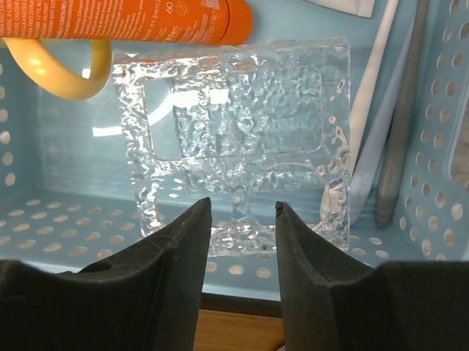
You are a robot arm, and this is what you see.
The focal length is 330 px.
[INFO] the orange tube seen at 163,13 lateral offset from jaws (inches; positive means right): -1.4
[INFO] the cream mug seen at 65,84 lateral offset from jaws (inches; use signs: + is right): -2.9
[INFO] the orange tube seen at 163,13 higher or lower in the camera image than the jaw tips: higher
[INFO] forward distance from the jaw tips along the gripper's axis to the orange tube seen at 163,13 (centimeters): 6.6
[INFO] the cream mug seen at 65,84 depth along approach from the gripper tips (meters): 0.032
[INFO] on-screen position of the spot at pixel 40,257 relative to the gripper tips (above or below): below
